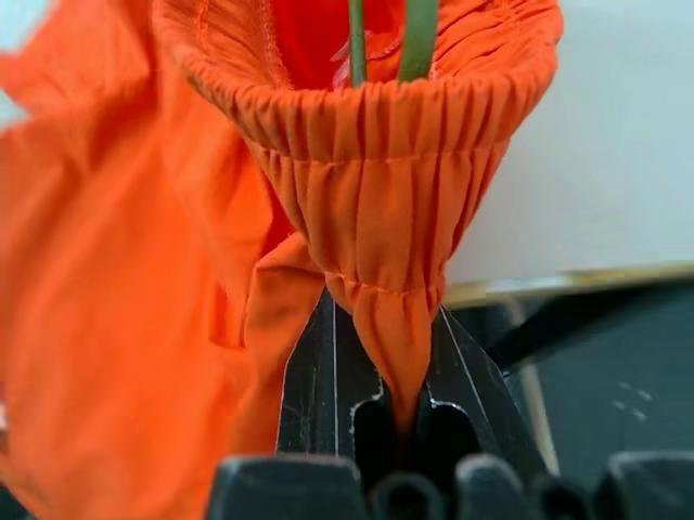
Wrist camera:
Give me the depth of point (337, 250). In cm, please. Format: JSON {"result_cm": 6.2}
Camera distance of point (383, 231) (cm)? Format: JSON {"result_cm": 5.8}
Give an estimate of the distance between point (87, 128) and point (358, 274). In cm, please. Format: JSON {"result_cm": 20.2}
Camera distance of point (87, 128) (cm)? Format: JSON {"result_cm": 20.6}
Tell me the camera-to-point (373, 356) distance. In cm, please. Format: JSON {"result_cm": 6.2}
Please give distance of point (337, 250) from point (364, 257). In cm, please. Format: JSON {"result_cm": 0.4}
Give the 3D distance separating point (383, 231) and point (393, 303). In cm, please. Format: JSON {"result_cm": 1.1}
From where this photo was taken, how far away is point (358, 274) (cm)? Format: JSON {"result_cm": 6.3}
